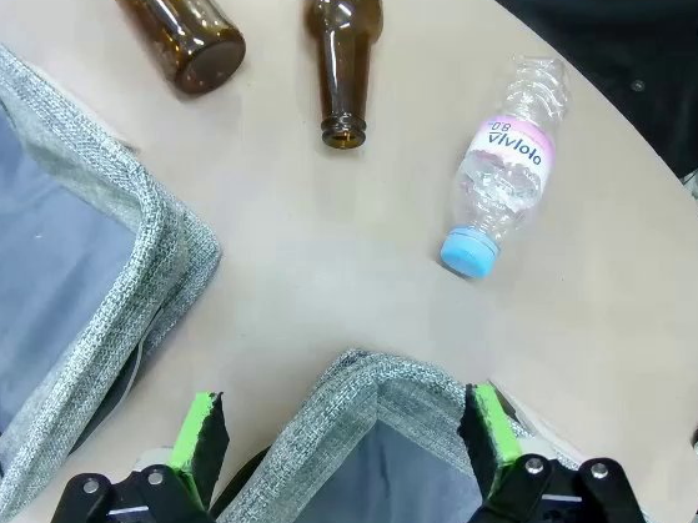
farther from camera (the spot at (64, 347) vs the spot at (589, 433))	The spot at (589, 433).
which farther the spot at (633, 167) or the spot at (326, 97)	The spot at (633, 167).
distance between the spot at (64, 347) and the spot at (458, 202)	26.5 cm.
